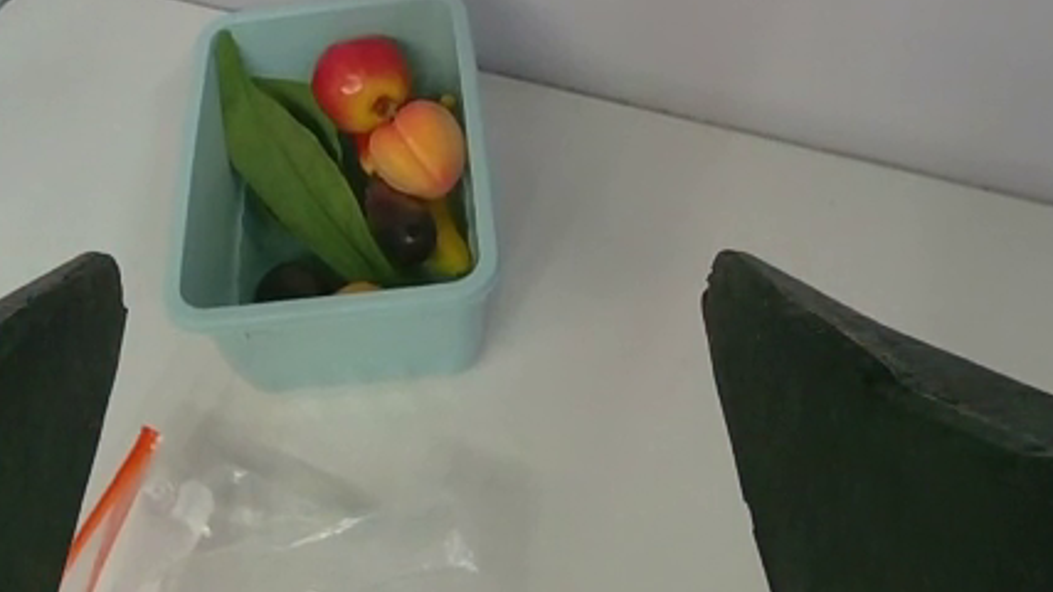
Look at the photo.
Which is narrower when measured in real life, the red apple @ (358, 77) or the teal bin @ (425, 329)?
red apple

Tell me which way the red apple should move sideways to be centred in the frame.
right

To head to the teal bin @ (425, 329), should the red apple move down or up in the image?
down

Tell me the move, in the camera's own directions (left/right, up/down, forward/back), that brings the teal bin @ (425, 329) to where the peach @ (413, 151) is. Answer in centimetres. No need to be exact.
1 left / 12 up / 9 forward

